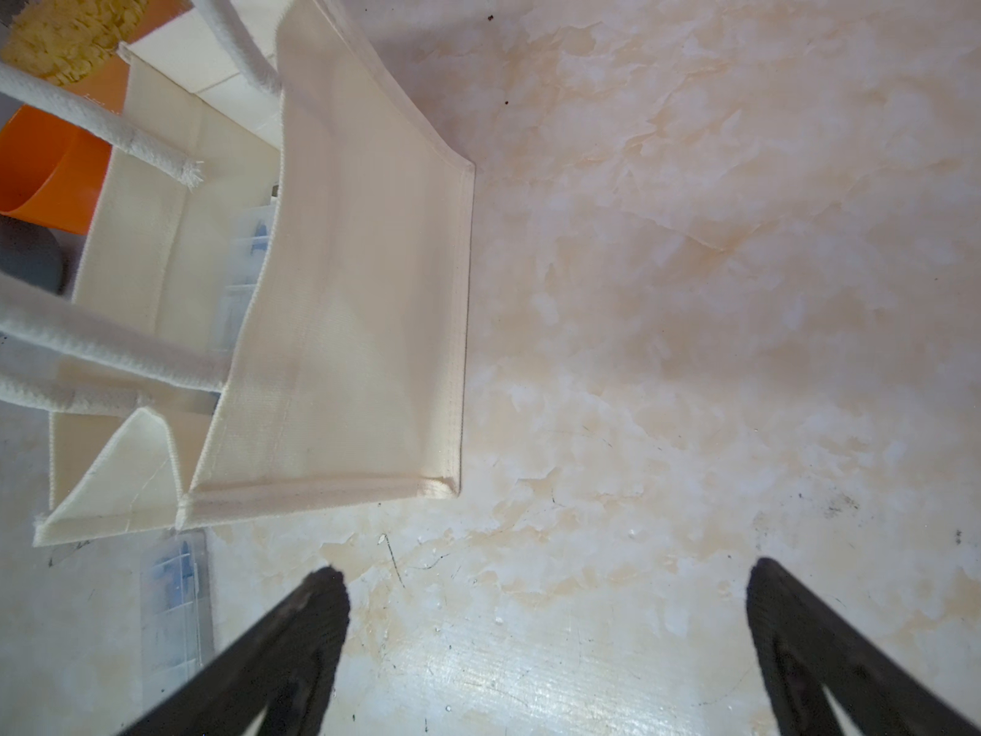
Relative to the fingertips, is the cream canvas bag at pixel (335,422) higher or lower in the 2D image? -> Higher
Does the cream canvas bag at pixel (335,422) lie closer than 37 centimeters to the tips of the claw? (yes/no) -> Yes
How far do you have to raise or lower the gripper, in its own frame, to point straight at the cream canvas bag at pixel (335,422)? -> Down: 2.8 centimeters
